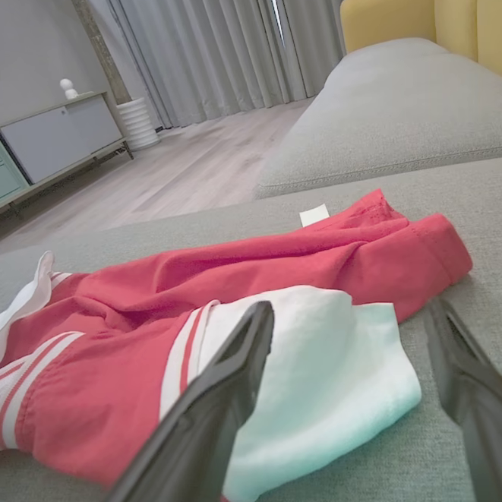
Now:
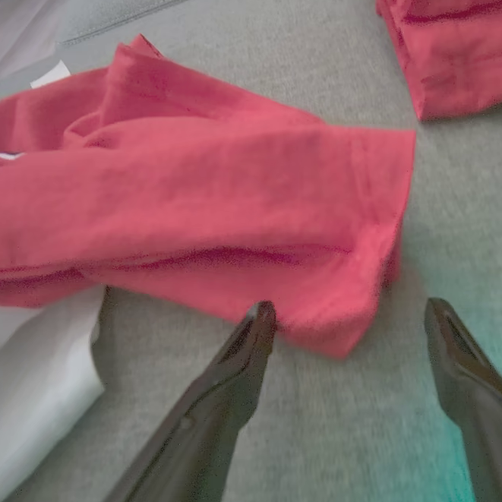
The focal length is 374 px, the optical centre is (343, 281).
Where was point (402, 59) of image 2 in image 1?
out of view
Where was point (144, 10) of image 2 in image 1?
[331, 175]
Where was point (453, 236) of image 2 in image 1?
out of view
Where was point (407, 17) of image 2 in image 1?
out of view
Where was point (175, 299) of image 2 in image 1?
hidden
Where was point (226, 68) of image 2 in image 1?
hidden
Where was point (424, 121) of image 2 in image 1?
out of view
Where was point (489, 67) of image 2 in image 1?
out of view
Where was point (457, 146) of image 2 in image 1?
out of view
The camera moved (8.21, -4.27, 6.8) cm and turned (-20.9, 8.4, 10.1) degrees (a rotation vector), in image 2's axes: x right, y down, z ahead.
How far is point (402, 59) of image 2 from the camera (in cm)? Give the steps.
Same point in image 1: out of view, so can't triangulate
Depth by eye: about 14.4 cm
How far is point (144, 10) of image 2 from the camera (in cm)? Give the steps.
Same point in image 1: (331, 175)
Lens distortion: too large to triangulate
Depth by eye: about 41.5 cm
